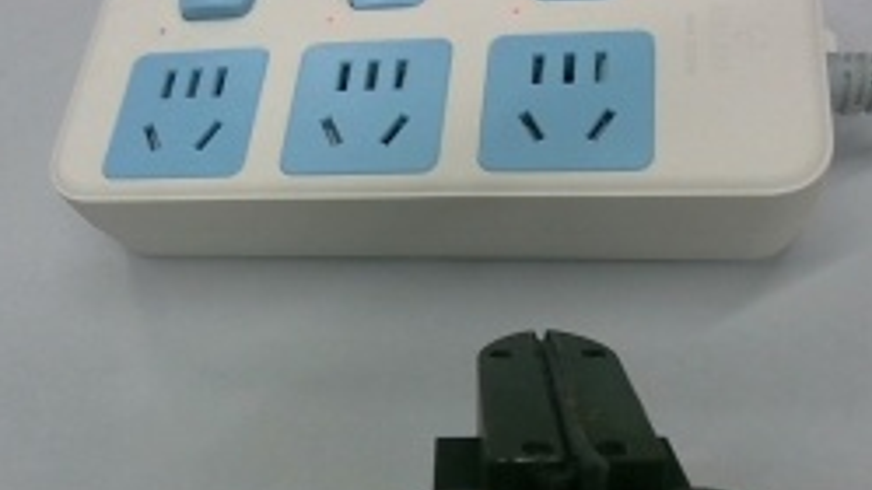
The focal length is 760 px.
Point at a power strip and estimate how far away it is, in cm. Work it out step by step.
Position in the image: (457, 89)
Endpoints: (75, 91), (824, 91)
Size in the image = 824 - 75 = 749 px
Real size ≈ 16.4 cm
Depth = focal length · real size / size in the image = 760 · 16.4 / 749 = 16.6 cm
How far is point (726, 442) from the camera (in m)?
0.155
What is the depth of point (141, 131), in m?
0.169
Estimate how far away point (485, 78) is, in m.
0.158
